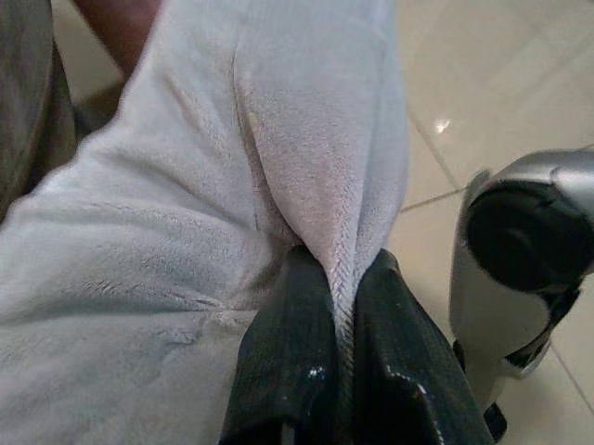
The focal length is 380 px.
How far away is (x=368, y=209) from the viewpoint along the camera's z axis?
8.2 centimetres

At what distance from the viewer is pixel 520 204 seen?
9.99 inches

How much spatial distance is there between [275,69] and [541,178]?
0.227 metres

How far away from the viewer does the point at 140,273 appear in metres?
0.091

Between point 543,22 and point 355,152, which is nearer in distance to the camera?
point 355,152

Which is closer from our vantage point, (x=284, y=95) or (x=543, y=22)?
(x=284, y=95)

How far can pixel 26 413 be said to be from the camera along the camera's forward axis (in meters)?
0.075

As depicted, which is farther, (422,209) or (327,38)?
(422,209)

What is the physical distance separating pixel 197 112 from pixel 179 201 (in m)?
0.028

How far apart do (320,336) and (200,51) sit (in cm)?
9.5

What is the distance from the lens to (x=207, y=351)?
8.6 centimetres

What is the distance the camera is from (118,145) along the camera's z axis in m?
0.110

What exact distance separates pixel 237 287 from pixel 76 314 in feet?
0.123

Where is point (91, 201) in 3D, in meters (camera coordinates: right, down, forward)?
(-0.055, -0.006, 0.101)

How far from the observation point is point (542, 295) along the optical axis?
26.8cm

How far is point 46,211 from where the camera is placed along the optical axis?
102 millimetres

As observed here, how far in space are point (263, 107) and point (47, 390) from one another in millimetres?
80

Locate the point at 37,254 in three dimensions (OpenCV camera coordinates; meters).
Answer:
(-0.065, 0.007, 0.095)

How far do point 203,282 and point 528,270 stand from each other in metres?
0.249

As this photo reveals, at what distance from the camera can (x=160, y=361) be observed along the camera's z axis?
0.084 meters

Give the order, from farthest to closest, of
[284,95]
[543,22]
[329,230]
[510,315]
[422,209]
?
[543,22] → [422,209] → [510,315] → [284,95] → [329,230]

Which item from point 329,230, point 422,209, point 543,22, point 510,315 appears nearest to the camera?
point 329,230

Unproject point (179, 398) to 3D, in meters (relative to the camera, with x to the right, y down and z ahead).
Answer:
(-0.024, 0.035, 0.077)
